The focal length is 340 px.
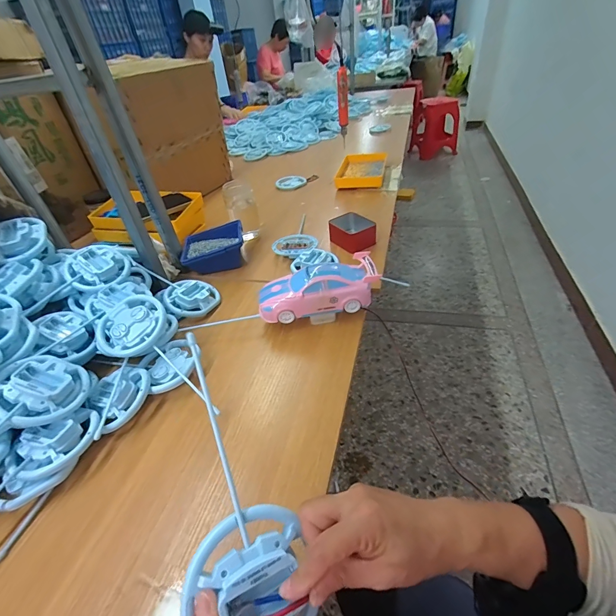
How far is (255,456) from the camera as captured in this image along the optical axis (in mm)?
434

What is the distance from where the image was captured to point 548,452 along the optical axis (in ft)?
3.638

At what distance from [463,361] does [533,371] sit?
0.250 m

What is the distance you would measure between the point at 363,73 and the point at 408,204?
3.220 feet

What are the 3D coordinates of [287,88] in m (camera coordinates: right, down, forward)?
(-0.133, -1.416, 2.189)

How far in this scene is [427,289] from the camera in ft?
5.660

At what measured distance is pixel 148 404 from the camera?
1.665 feet

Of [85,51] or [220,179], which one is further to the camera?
[220,179]

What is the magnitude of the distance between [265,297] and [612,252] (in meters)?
1.178

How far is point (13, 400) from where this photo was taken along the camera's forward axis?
42.3 centimetres

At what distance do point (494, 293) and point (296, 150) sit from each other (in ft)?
3.658

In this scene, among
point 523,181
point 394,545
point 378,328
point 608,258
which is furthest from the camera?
point 523,181

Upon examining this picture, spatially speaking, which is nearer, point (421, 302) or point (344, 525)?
point (344, 525)

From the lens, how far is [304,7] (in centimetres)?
185.9

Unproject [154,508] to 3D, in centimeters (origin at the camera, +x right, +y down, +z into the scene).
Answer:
(-18.1, 23.7, 40.0)

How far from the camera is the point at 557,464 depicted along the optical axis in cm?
108.0

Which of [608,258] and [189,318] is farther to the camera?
[608,258]

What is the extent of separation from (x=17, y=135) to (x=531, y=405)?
68.14 inches

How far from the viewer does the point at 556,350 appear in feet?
4.503

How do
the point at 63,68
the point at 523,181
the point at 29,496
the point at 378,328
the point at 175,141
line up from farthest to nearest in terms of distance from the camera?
the point at 523,181
the point at 378,328
the point at 175,141
the point at 63,68
the point at 29,496

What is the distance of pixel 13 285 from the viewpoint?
0.536 metres

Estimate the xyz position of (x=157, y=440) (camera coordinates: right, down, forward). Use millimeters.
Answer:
(-208, 184, 470)

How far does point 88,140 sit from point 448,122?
100.49 inches
